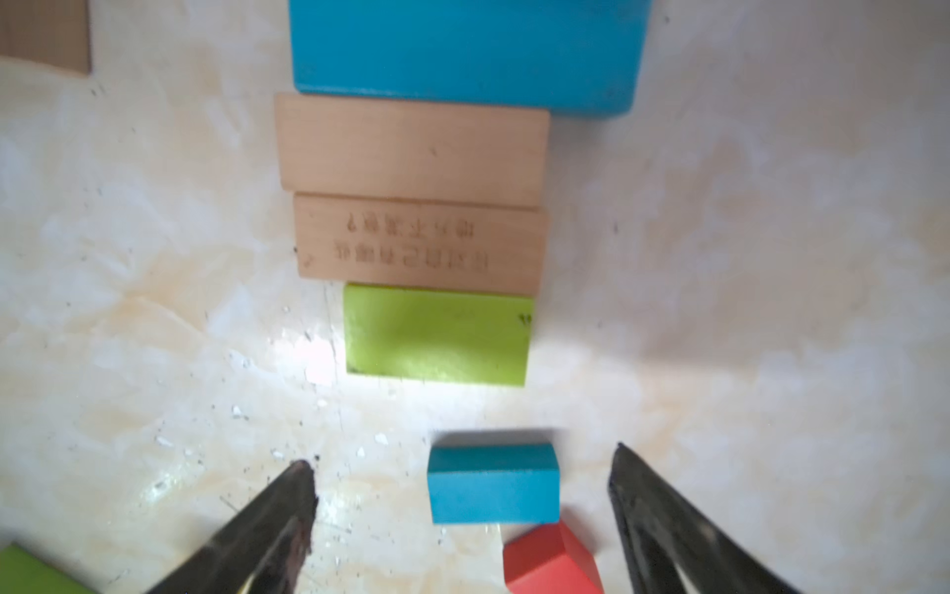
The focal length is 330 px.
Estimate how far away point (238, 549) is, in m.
0.065
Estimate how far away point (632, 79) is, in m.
0.086
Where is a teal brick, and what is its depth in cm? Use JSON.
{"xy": [493, 483], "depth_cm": 12.6}
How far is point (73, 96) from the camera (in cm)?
10.6
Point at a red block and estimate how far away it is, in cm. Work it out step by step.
Location: (550, 563)
Endpoints: (503, 554), (592, 554)
Size in the image = 592 - 503 = 89 px
Physical size: about 3.9 cm
Depth = focal length * physical size / size in the image = 330 * 3.9 / 89 = 14.5 cm
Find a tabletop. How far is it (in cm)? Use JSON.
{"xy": [772, 257], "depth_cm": 11.1}
